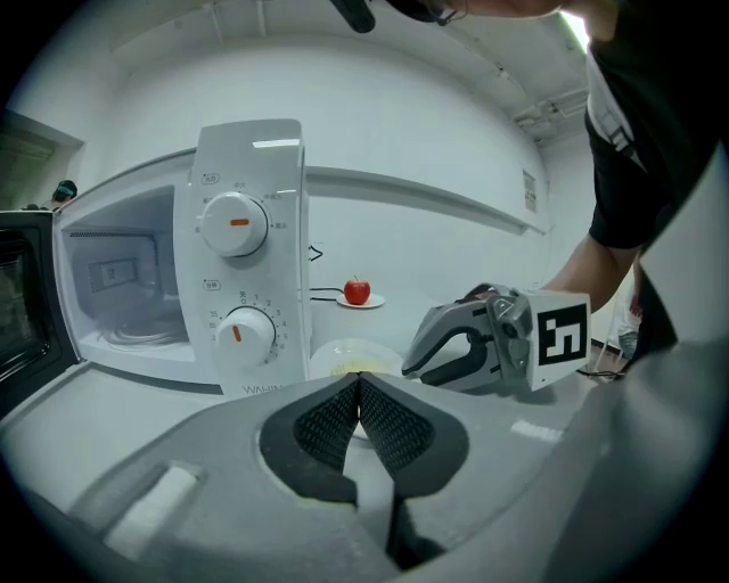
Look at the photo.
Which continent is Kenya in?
Kenya is in Africa.
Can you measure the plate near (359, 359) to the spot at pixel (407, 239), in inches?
52.9 inches
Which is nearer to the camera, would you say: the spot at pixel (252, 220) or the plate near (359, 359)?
The spot at pixel (252, 220)
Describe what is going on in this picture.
A white microwave stands with its door open on a white surface, with a red apple on a small plate and another dish nearby. A person in dark clothing is at the right, and a second gripper reaches in near the dish. The dark jaws of the camera's own gripper are at the bottom.
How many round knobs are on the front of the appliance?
Two
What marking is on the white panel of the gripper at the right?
A black-and-white square marker
